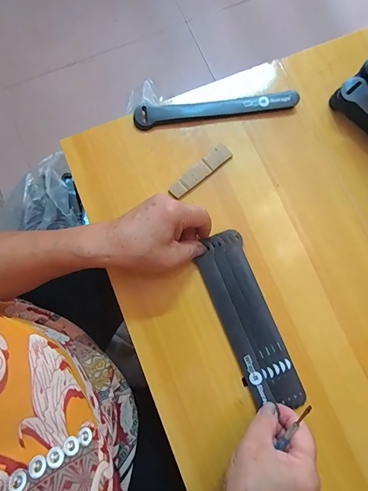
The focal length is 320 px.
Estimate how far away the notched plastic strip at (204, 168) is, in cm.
38.2
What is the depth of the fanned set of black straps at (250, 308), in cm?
35.3
